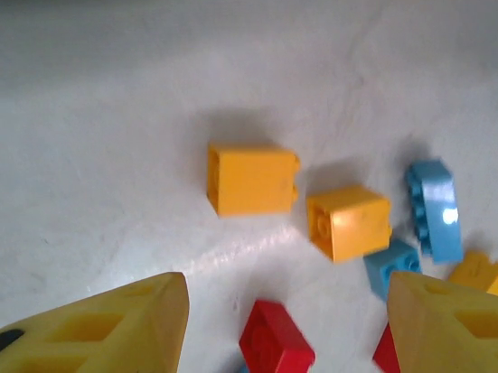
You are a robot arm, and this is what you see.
Seen in this image, does the yellow brick at pixel (251, 180) lie right or left of the gripper? Format: JSON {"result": "left"}
What 3D move in camera directions (left/right, up/down, forward/back) takes the yellow brick at pixel (251, 180) to the position of the red brick at pixel (276, 339)? (Unit: meters) Positive means right and down and forward. Format: JSON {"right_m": 0.011, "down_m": 0.086, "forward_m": 0.015}
